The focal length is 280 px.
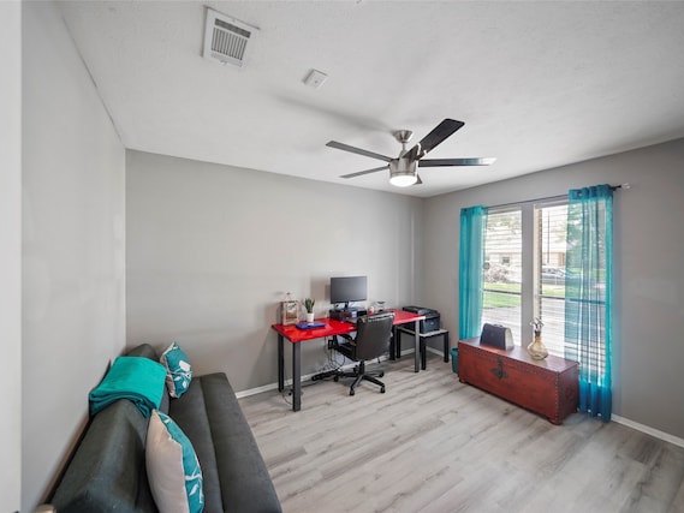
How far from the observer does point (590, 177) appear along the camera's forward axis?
2780 mm

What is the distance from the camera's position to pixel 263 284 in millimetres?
3080

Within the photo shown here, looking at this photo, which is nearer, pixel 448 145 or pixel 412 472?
pixel 412 472

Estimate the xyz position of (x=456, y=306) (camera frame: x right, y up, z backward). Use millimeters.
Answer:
(1643, -729, -4040)

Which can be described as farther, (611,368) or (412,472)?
(611,368)

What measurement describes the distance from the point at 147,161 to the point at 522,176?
3.99 meters

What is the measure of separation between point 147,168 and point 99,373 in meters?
1.78

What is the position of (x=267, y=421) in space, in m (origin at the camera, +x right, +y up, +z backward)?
(-0.69, -1.52, -2.52)

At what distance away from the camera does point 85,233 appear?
4.43 ft

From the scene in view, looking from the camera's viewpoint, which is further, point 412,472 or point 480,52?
point 412,472

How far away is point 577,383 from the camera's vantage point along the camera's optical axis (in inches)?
109

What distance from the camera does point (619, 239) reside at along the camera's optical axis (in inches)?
103

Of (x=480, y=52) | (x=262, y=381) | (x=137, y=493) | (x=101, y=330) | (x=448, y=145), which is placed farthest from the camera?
(x=262, y=381)

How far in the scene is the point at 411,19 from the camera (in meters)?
1.13

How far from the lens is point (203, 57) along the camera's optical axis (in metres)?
1.31

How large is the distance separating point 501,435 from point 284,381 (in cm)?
216

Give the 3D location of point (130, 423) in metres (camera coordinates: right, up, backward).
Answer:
(-1.04, -0.82, -1.32)

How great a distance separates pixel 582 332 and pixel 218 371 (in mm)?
3651

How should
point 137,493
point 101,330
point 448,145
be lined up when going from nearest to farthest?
point 137,493 < point 101,330 < point 448,145

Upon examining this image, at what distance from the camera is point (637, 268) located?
2504 millimetres

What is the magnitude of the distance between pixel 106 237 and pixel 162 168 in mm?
1059

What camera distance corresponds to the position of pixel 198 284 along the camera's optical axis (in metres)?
2.73

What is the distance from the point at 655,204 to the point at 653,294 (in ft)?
2.52
